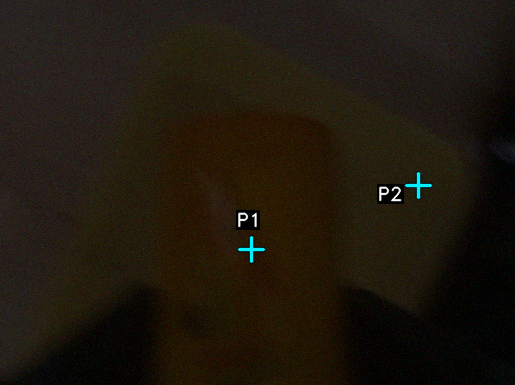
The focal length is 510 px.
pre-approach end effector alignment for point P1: 0.1 inches to the left, then 0.7 inches up.
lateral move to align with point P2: 3.7 inches to the right.
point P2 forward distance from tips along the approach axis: 5.7 inches.
